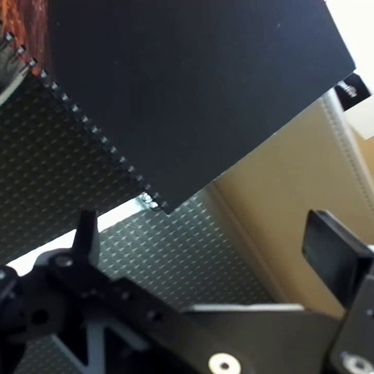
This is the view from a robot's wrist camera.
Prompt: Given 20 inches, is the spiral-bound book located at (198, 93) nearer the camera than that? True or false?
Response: true

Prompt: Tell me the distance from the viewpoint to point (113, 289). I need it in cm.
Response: Approximately 9.3 centimeters.

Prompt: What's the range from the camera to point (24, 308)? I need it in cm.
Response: I'd estimate 10.5 centimeters.

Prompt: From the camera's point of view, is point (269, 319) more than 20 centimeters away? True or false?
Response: false

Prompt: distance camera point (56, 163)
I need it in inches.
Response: About 35.9 inches.

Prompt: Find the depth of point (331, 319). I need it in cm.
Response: It's roughly 10.1 centimeters from the lens.

